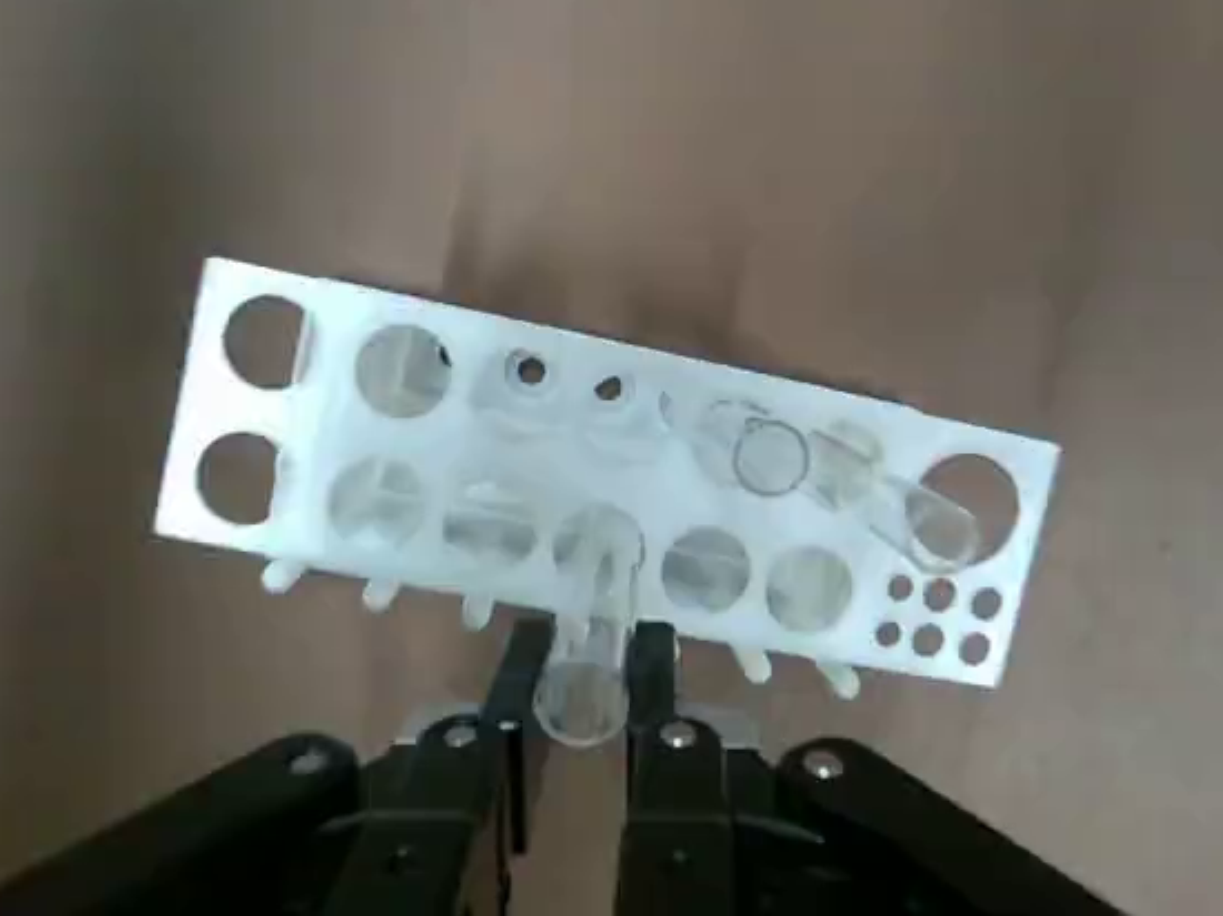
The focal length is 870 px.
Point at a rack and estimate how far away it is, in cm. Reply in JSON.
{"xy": [230, 416], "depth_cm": 19.5}
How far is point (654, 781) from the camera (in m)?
0.102
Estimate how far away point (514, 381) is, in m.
0.204
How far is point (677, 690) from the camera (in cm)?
12.9
